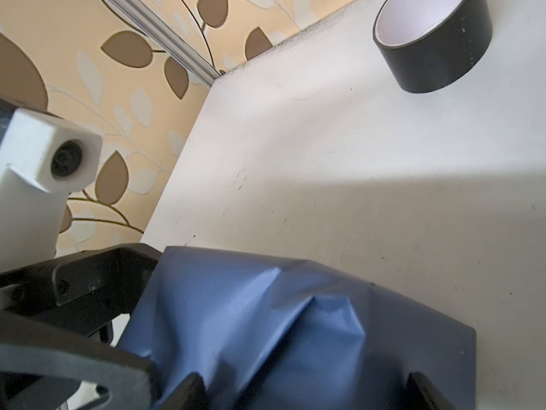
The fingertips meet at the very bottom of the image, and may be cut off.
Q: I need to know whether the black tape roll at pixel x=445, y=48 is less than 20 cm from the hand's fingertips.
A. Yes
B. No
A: B
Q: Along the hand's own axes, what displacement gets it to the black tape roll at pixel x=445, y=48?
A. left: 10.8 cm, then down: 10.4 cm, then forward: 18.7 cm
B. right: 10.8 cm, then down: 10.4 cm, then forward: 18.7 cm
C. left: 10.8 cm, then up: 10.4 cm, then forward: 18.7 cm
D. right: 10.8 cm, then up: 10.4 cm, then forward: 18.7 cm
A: D
